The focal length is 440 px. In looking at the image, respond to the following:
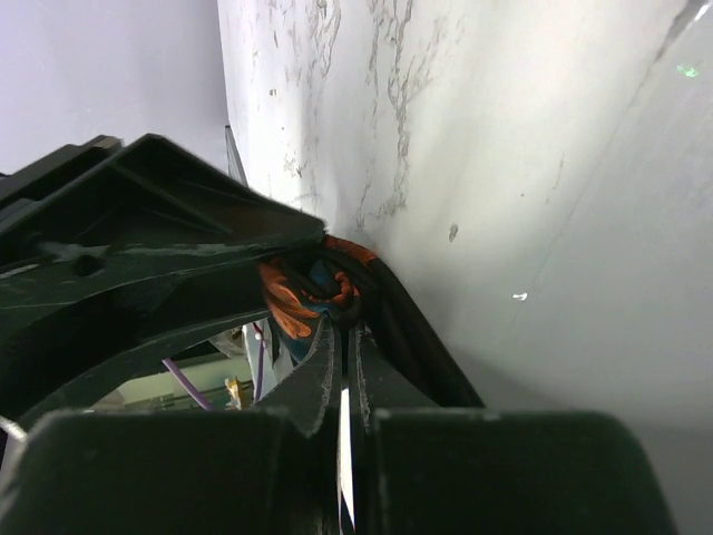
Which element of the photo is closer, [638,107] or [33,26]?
[638,107]

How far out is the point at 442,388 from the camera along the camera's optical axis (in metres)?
0.12

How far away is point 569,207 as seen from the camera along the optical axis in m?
0.07

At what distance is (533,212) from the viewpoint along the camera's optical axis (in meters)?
0.08

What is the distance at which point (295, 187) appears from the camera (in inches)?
10.62

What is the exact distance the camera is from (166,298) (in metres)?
0.18

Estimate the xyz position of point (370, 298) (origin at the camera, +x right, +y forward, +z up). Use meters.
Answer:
(0.005, 0.144, -0.010)

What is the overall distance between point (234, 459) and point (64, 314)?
0.530 feet

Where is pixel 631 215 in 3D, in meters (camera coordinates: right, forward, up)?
(0.040, 0.062, 0.008)

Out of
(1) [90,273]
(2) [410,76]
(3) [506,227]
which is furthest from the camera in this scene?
(1) [90,273]

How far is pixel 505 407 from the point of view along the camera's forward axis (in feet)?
0.32

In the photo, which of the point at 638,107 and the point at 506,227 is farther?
the point at 506,227

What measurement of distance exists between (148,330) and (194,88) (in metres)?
0.58

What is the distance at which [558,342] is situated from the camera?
0.08 m

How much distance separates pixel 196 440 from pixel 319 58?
18.4 cm

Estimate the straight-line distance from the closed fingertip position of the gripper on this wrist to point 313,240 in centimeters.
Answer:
3.7

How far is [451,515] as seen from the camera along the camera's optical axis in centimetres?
3.0

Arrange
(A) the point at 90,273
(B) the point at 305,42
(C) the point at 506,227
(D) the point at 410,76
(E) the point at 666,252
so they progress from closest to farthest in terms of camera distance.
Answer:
(E) the point at 666,252, (C) the point at 506,227, (D) the point at 410,76, (A) the point at 90,273, (B) the point at 305,42

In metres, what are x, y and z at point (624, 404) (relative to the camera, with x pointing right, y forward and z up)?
(0.042, 0.068, -0.021)

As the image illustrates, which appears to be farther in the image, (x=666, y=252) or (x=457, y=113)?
(x=457, y=113)

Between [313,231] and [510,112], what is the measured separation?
0.313 ft

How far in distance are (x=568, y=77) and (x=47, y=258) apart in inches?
5.49

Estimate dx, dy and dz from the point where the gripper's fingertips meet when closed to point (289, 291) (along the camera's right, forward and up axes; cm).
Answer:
(-2.1, 0.2, 1.3)

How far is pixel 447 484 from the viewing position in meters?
0.03

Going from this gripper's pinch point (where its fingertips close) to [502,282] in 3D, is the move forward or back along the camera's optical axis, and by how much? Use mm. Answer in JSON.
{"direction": "back", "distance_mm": 57}

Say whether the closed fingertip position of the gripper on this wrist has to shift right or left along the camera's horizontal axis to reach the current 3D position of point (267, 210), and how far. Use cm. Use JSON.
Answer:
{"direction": "left", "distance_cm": 3.2}

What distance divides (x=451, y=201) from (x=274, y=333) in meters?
0.36
